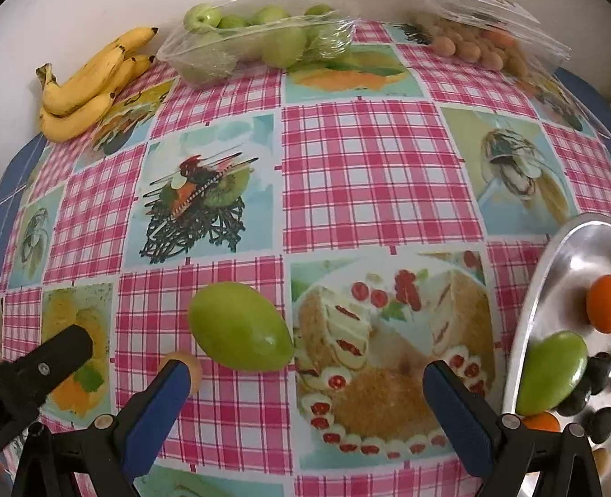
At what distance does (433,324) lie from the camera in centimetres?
13.2

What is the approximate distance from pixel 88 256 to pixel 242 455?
0.630 feet

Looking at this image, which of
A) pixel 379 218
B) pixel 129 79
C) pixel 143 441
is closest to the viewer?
pixel 143 441

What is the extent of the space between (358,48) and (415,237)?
0.23 meters

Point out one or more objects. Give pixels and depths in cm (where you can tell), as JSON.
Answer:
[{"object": "green mango", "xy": [241, 326], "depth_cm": 11.4}, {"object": "small tan fruit", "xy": [191, 365]}, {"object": "metal tray", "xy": [577, 253]}]

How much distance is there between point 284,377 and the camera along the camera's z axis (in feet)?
0.43

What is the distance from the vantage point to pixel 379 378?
12.6cm

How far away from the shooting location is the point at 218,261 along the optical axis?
0.525 ft

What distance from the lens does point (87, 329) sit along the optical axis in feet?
0.51

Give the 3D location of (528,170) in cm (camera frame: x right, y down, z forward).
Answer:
(17.4, -6.8, 16.0)

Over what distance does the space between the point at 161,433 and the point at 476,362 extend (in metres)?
0.15

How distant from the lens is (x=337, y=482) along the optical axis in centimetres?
10.6

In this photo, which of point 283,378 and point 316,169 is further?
point 316,169

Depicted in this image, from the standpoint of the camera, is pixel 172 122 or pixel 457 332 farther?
pixel 172 122

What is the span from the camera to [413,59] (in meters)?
0.22

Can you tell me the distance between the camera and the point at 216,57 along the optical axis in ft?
0.63

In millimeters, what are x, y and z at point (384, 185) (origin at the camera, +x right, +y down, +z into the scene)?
(49, -40, 166)

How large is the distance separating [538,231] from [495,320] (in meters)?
0.08
